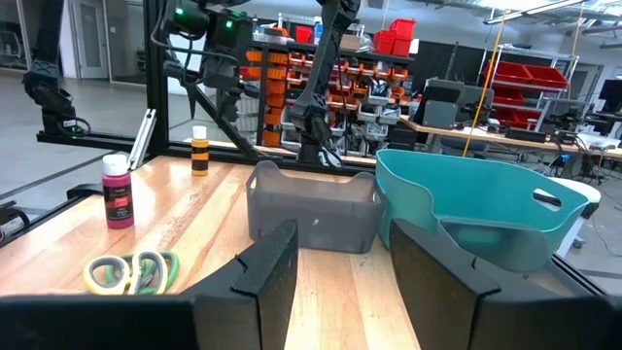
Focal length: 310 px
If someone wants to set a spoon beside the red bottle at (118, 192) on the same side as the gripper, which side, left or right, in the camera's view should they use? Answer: Right.
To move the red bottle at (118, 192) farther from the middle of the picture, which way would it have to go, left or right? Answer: Left.
